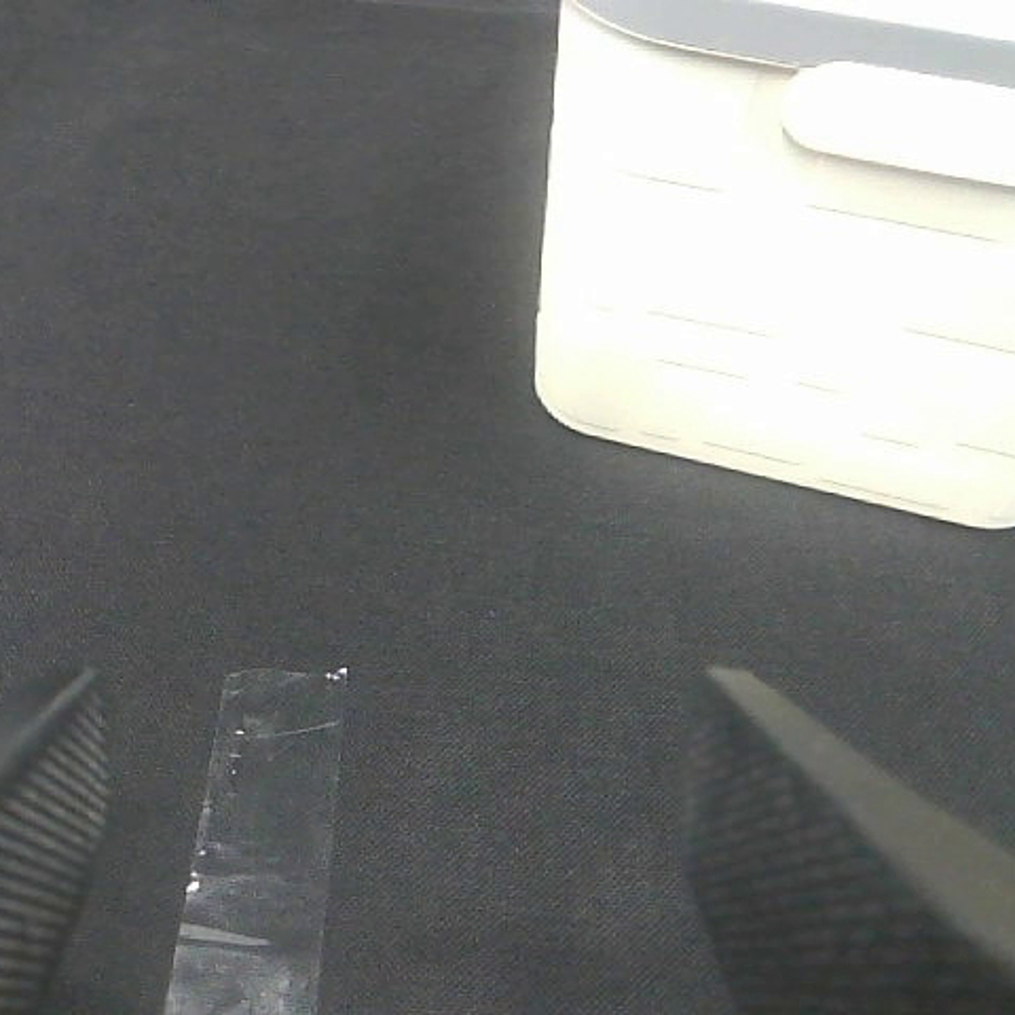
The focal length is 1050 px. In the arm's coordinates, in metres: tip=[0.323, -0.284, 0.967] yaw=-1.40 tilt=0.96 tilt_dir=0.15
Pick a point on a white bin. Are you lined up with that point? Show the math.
White bin: at (804, 286)
Spot straight below the gripper: below the image
Offset right in the image: about 0.144 m
Offset up in the image: about 0.204 m
Image right, in the arm's axes = (cos(yaw), sin(yaw)) = (cos(-1.40), sin(-1.40)) = (0.170, -0.985)
Image up, in the arm's axes = (-sin(yaw), cos(yaw)) = (0.985, 0.170)
Move = offset right * image right + offset up * image up = 0.144 * (0.170, -0.985) + 0.204 * (0.985, 0.170) = (0.225, -0.107) m
Goal = tip + move = (0.323, -0.284) + (0.225, -0.107) = (0.548, -0.391) m
Distance to move = sqrt(0.225^2 + (-0.107)^2) = 0.249 m
Lined up (within 0.02 m)? 0.249 >= 0.02, so no
